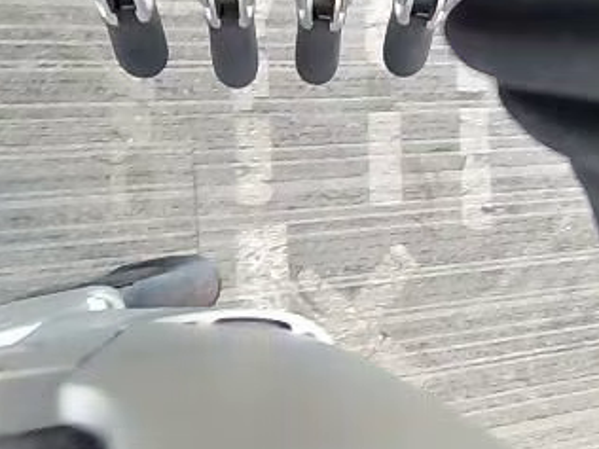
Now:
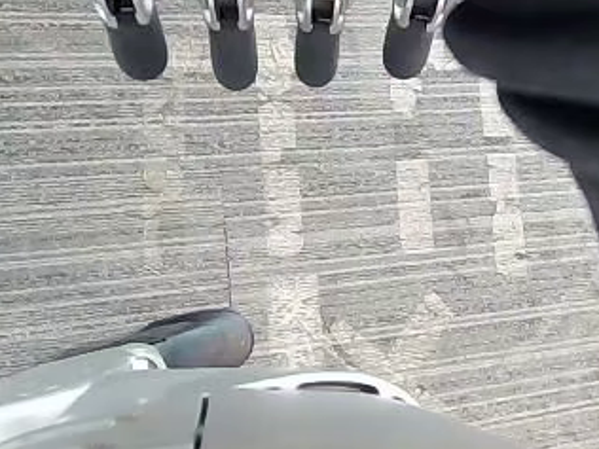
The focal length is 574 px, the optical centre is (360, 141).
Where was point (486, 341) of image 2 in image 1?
[448, 292]
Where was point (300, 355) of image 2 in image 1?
[266, 301]
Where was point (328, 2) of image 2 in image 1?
on the gripper
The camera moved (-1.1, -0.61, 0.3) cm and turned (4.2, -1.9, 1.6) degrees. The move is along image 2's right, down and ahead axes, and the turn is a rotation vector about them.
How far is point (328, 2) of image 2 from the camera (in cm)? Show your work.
Same point in image 1: it moves with the camera, so can't triangulate
Depth ≈ 17.1 cm
